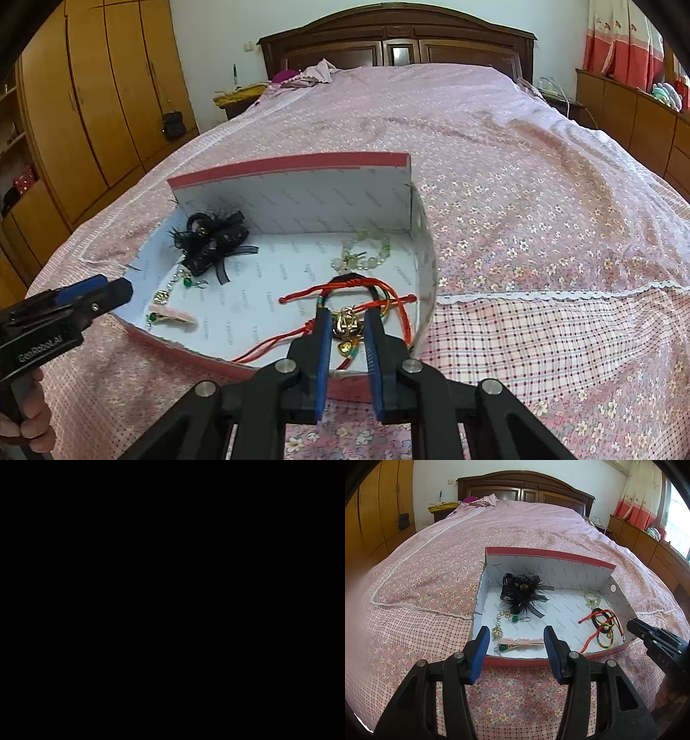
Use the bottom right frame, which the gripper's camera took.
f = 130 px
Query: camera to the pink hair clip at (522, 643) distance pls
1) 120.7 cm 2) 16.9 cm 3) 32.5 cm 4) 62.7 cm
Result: 2
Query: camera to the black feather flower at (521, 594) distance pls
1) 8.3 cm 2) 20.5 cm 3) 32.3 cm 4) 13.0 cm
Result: 2
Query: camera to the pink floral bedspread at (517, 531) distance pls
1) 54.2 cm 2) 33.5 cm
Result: 1
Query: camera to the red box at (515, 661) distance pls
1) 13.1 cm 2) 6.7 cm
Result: 1
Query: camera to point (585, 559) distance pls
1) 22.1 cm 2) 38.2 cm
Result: 1
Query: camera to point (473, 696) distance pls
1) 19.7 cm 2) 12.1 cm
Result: 2
